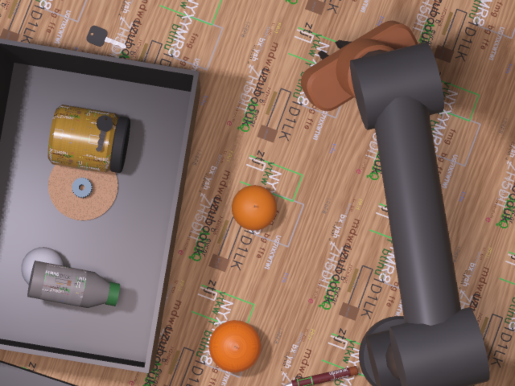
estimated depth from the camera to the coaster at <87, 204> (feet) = 7
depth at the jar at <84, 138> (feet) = 7
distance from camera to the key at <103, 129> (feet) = 7
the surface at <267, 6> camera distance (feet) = 7
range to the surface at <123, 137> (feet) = 7
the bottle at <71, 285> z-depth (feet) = 7
